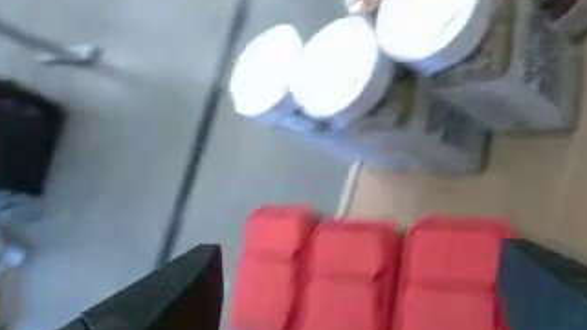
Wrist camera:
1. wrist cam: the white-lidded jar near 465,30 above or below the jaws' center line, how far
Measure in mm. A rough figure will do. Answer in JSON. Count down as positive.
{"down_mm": -27}
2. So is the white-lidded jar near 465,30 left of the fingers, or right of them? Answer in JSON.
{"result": "right"}
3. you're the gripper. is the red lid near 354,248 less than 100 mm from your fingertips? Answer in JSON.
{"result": false}
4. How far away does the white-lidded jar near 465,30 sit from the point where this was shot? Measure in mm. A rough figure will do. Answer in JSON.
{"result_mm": 216}
